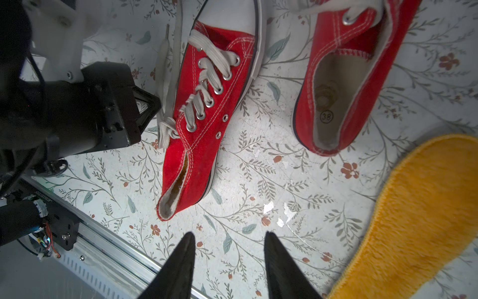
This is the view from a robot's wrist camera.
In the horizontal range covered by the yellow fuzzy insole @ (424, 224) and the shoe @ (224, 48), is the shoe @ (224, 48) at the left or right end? left
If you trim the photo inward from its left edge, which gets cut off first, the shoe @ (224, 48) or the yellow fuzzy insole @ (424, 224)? the shoe
